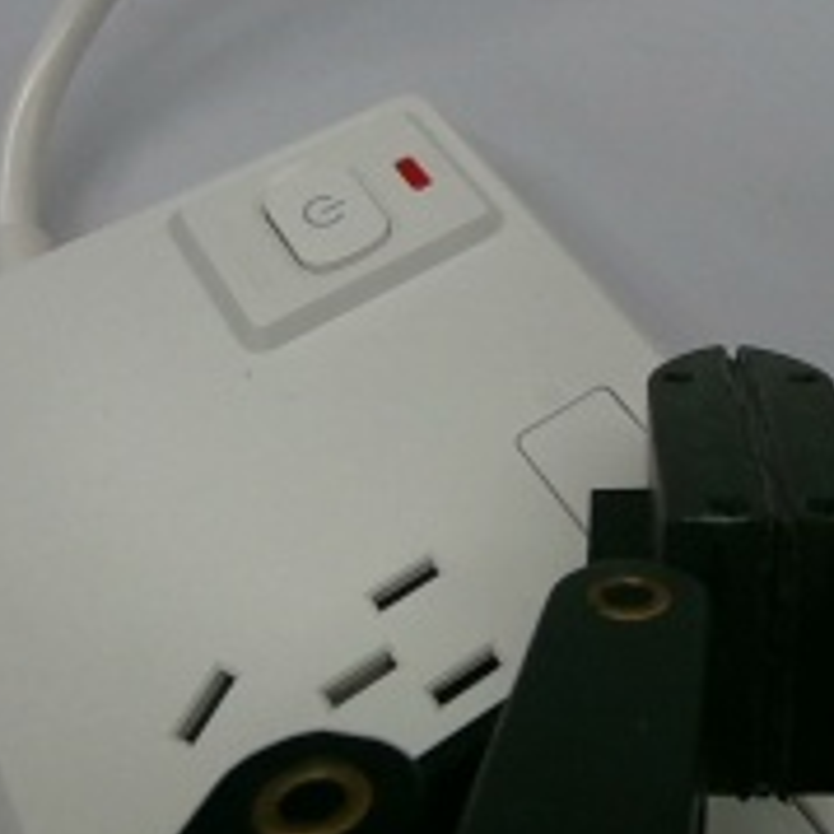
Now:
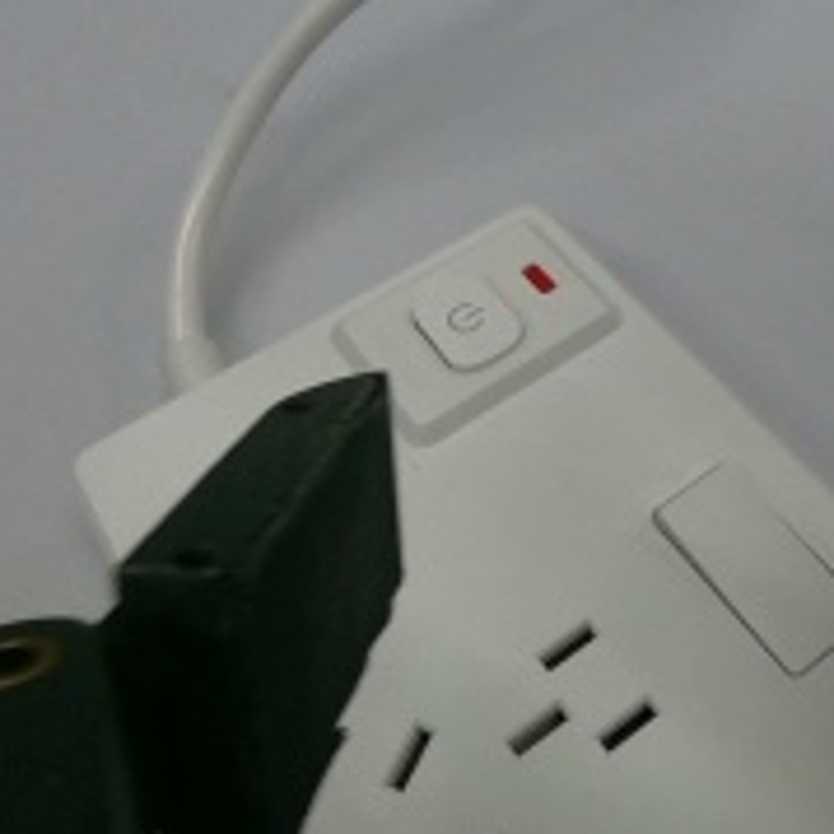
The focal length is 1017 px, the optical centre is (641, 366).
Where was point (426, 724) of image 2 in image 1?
[230, 666]
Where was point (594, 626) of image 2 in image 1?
[437, 562]
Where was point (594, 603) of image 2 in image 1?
[439, 537]
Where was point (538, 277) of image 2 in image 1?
[412, 171]
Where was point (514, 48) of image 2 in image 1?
out of view
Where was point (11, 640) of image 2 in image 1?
on the gripper
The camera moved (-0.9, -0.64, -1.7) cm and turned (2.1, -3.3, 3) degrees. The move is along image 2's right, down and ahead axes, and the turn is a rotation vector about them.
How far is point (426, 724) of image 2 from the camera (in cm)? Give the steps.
In image 1: (230, 666)
Lens distortion: small
With the camera's turn undone = (230, 666) rotated by (-2.1, 3.3, -3) degrees = (309, 720)
Shift in x = 309 − 426 = -117 px
Pixels from centre = 309 − 641 = -332 px
Depth = (focal length × move right − pixels from centre × move ahead) / shift = (1017 × (-0.9) − (-332) × (-1.7)) / (-117) = (-915.3 − 564.4) / (-117) = -1479.7 / (-117) = 12.6 cm
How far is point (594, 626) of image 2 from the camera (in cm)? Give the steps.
In image 1: (437, 562)
Lens distortion: small
With the camera's turn undone = (437, 562) rotated by (-2.1, 3.3, -3) degrees = (507, 608)
Shift in x = 507 − 594 = -87 px
Pixels from centre = 507 − 641 = -134 px
Depth = (focal length × move right − pixels from centre × move ahead) / shift = (1017 × (-0.9) − (-134) × (-1.7)) / (-87) = (-915.3 − 227.8) / (-87) = -1143.1 / (-87) = 13.1 cm
